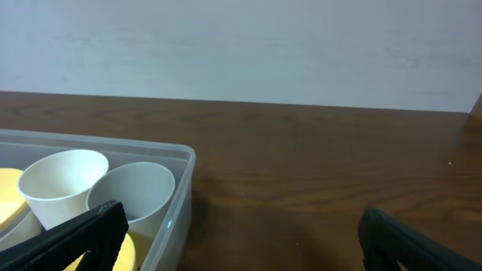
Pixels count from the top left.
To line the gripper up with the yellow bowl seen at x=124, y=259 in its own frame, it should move 3.1 in to the left and 3.1 in down.
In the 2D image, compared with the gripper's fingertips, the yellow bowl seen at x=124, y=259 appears lower.
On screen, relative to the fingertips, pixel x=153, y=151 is higher.
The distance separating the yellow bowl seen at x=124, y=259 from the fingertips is 4.7 in.
